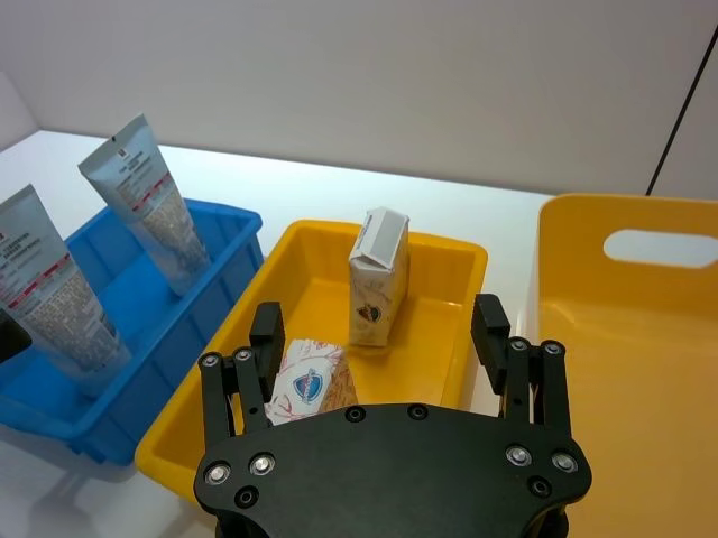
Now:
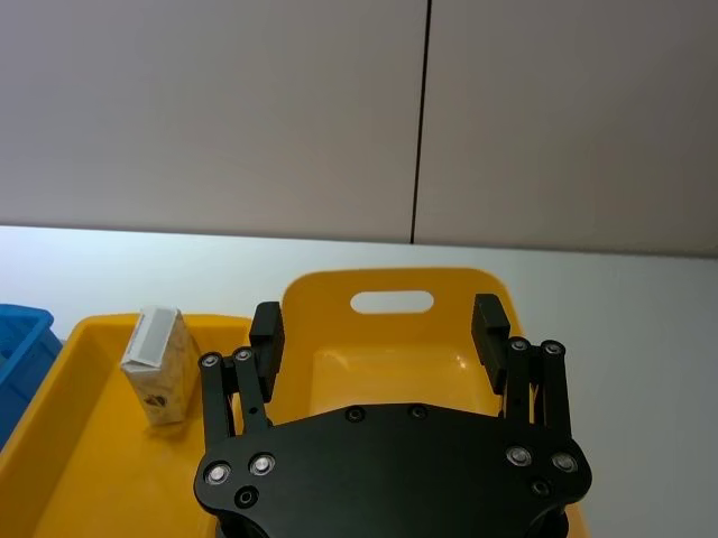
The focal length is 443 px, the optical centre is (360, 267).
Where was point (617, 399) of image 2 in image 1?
out of view
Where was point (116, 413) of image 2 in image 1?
[311, 328]
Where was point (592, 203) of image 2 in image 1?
out of view
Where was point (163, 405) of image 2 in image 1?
[374, 320]
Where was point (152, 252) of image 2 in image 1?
[344, 184]
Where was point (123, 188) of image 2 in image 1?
[328, 113]
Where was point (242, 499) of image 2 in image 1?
on the gripper
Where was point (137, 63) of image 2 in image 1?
out of view
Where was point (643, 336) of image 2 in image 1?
out of view
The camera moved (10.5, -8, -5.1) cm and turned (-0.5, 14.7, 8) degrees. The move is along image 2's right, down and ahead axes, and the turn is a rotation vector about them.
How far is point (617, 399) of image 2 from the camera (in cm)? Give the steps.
Same point in image 1: out of view, so can't triangulate
Depth ≈ 45.0 cm
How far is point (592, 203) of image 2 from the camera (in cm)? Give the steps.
Same point in image 1: out of view, so can't triangulate
Depth ≈ 51.4 cm
